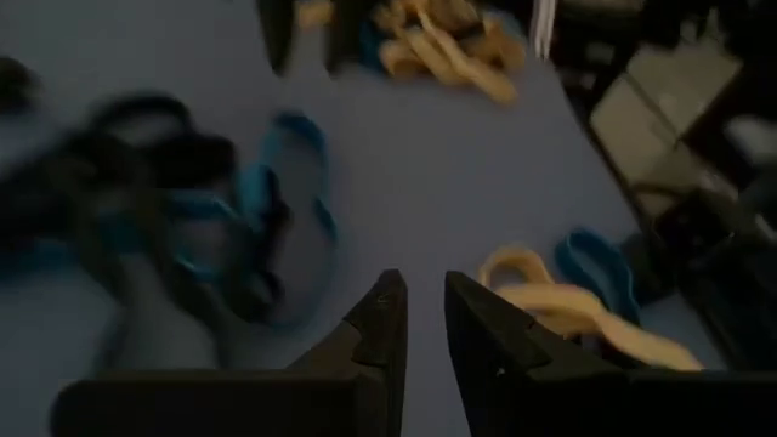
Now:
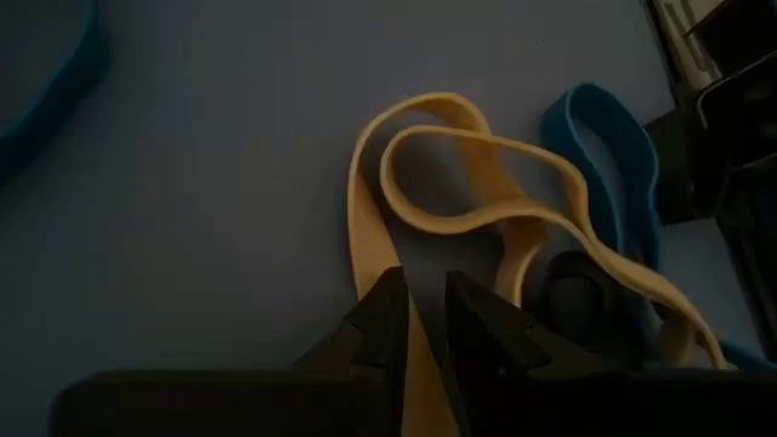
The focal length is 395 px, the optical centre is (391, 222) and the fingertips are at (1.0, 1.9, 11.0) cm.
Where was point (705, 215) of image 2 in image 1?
[670, 293]
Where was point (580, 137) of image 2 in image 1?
[578, 257]
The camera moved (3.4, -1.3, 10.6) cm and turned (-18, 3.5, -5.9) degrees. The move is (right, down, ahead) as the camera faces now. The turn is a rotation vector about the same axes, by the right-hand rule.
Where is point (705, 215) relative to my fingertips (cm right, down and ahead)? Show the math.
In image 1: (670, 293)
Lens distortion: small
With the camera's turn undone = (670, 293) rotated by (18, -3.5, 5.9) degrees = (629, 193)
Parallax in x = 629 - 705 = -76 px
Pixels from centre = 629 - 391 = 238 px
Depth = (focal length · move right - pixels from centre · move ahead) / parallax = (395 · 3.4 - 238 · 10.6) / (-76) = (1343 - 2522.8) / (-76) = -1179.8 / (-76) = 15.5 cm
Right of the camera ≈ 12.5 cm
Down from the camera ≈ -0.3 cm
From the fingertips = (right, down, depth) - fingertips = (12.5, -0.3, 15.5) - (1.0, 1.9, 11.0) = (11.5, -2.2, 4.5) cm
Between the fingers? no
